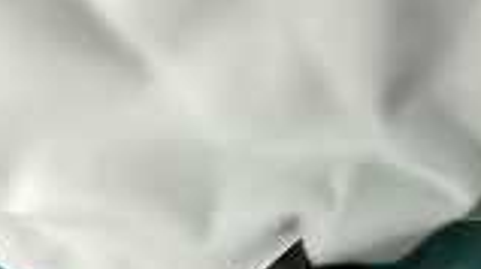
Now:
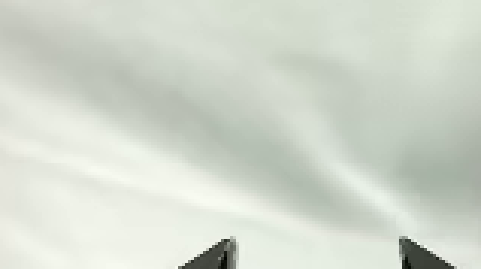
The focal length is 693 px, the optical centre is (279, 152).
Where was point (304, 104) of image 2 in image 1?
out of view
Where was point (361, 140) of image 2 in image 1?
out of view
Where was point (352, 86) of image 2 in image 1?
out of view
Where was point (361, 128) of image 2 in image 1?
out of view
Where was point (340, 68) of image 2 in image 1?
out of view
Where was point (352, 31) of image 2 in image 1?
out of view
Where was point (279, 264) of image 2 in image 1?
out of view
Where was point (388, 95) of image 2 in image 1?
out of view
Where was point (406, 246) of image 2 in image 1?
on the gripper
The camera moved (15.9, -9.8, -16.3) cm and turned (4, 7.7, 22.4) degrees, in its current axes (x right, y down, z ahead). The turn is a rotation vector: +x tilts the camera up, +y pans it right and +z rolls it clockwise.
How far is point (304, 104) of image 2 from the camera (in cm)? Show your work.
Match in image 1: out of view, so can't triangulate
Depth: about 22.8 cm
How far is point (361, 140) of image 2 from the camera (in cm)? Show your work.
Match in image 1: out of view, so can't triangulate
Depth: about 22.6 cm
